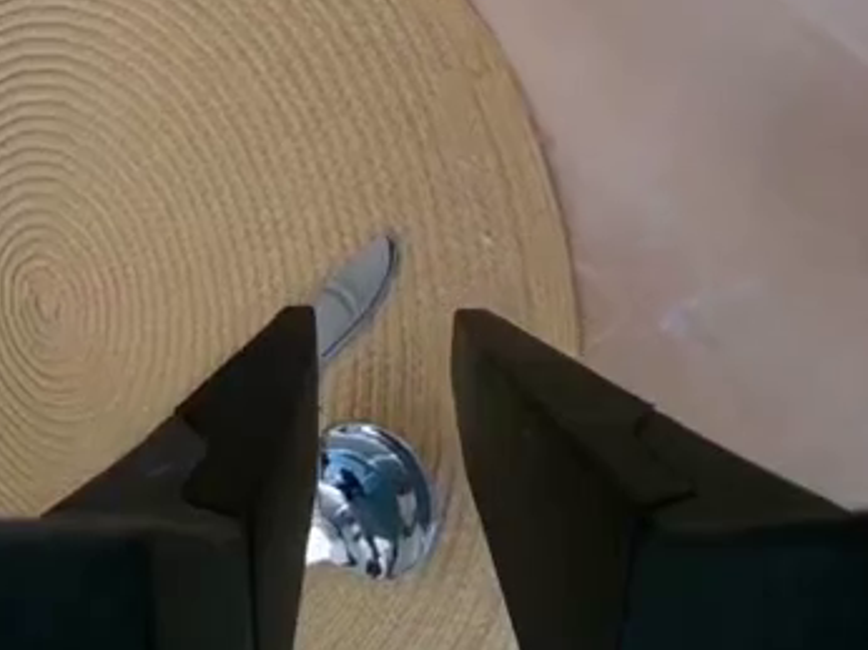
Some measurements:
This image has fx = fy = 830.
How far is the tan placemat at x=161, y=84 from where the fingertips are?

0.171 m.

